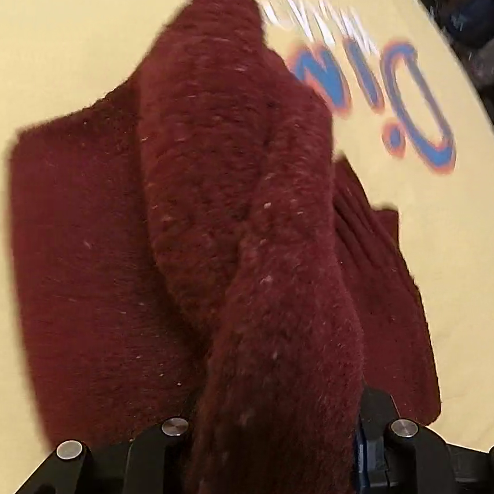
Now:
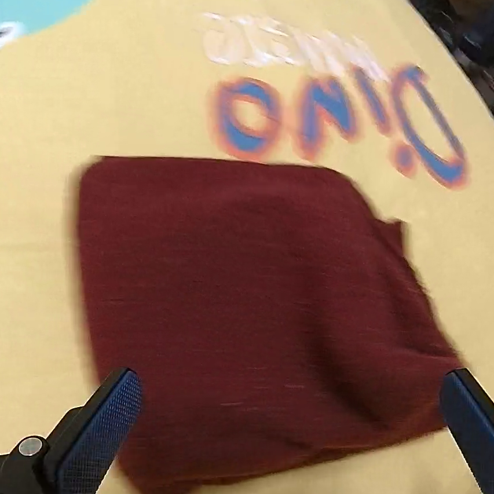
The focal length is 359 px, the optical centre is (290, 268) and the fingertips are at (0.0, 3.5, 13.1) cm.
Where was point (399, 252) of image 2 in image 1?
[388, 241]
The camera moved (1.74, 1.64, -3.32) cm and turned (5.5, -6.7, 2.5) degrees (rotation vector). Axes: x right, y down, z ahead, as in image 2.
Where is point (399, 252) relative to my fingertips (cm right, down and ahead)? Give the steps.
Match in image 1: (388, 241)
Lens distortion: small
Without the rotation = (388, 241) rotated by (-5.5, 6.7, -2.5) degrees = (434, 270)
Parallax in x = 434 − 399 = 35 px
Pixels from centre = 434 − 290 = 144 px
Depth = (focal length × move right − pixels from centre × move ahead) ÷ parallax = (359 × 1.74 − 144 × (-3.32)) ÷ 35 = (624.66 − (-478.08)) ÷ 35 = 1102.74 ÷ 35 = 31.5 cm
Right of the camera ≈ 9.9 cm
Down from the camera ≈ -1.5 cm
Offset = (right, down, depth) − fingertips = (9.9, -1.5, 31.5) − (0.0, 3.5, 13.1) = (9.9, -5.0, 18.4) cm
Would closing now pinch that exact spot? no
